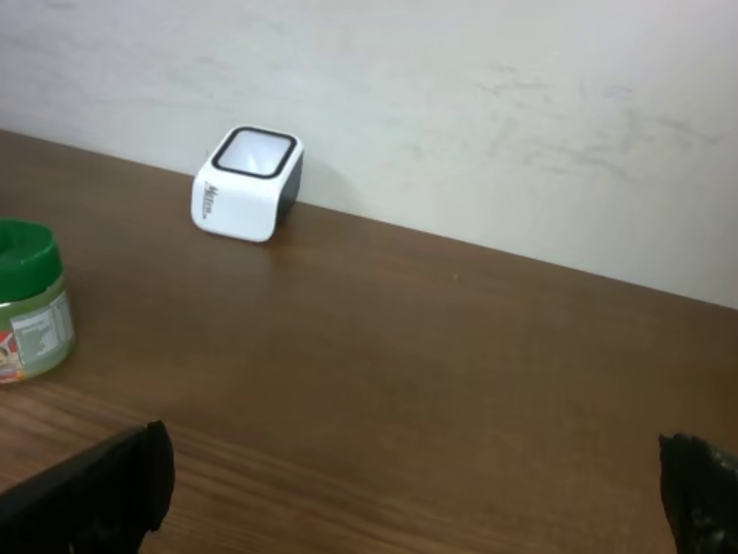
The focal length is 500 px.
Pixel (532, 313) and pixel (282, 85) differ in depth, and the closer of them is pixel (532, 313).
Pixel (398, 254) and pixel (294, 383) differ in depth, and the closer of them is pixel (294, 383).
In this image, the depth of pixel (681, 150) is roughly 0.523 m.
Measured in 3D, the distance from pixel (398, 254) to pixel (428, 214) is 0.089 m.
